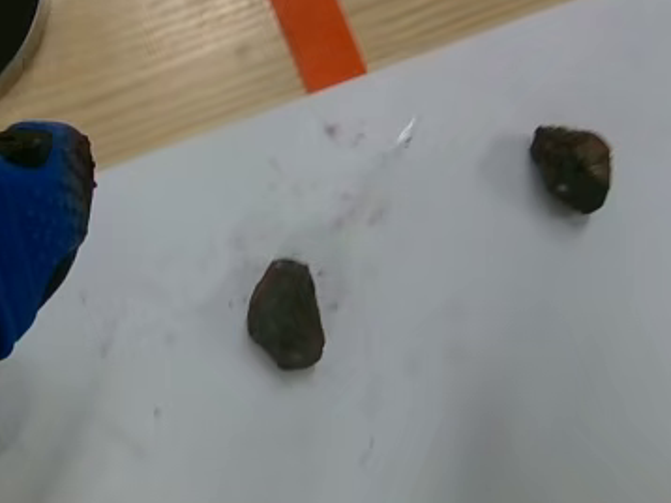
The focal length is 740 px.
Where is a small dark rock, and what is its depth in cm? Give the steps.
Pixel: (282, 308)
Endpoints: (285, 259), (285, 368)
Apparent span = 368 - 259 = 109 px
Physical span ≈ 2.9 cm
Depth = focal length * physical span / apparent span = 740 * 2.9 / 109 = 19.7 cm
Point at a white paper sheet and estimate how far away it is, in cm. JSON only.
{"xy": [536, 411], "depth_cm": 21.6}
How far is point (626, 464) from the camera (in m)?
0.218
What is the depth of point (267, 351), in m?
0.197
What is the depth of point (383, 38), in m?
0.227
